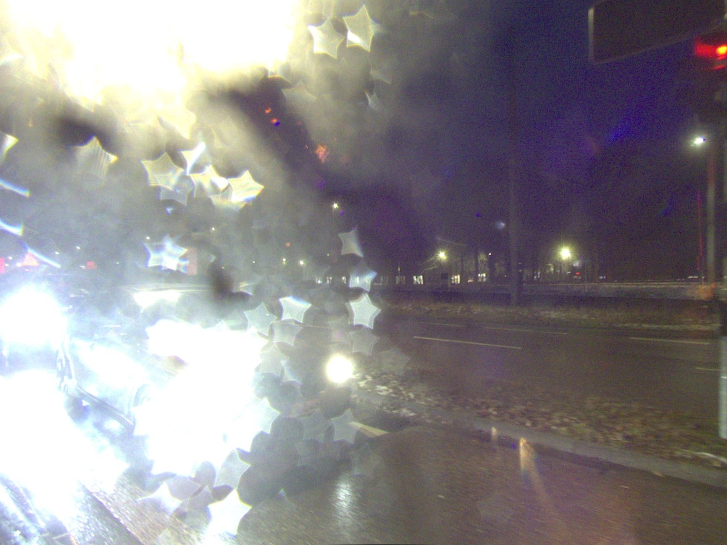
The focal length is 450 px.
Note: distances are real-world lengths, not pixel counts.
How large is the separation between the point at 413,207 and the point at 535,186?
20544 millimetres

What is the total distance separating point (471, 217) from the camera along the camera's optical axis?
6221 centimetres

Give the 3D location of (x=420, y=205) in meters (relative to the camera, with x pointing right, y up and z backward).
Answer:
(8.60, 9.58, -66.80)

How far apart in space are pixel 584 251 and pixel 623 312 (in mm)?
39555

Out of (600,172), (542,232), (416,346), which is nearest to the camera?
(416,346)

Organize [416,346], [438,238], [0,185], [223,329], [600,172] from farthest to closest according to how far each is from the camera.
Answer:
[438,238]
[600,172]
[0,185]
[416,346]
[223,329]

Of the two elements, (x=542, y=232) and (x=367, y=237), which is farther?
(x=367, y=237)

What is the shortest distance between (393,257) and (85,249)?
121 feet

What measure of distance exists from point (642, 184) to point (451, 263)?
852 inches

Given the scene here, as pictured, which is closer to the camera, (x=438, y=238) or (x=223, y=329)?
(x=223, y=329)

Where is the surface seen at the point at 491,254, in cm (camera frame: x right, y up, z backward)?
(1571, 213, -5487)

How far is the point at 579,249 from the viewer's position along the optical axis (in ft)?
190

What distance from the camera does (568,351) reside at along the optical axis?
891 cm

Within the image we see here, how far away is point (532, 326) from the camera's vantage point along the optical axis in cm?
1267

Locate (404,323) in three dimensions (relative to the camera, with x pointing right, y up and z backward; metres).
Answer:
(1.38, -1.65, -15.17)

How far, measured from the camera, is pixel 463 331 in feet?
42.1

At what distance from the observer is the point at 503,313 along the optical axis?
14811 millimetres

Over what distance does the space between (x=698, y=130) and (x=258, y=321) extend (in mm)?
4723

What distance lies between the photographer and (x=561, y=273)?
49.5 m

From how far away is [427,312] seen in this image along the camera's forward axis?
16.3 m

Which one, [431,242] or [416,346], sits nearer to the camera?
[416,346]

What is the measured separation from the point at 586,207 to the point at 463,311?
3737cm

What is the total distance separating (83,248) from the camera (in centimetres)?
4757
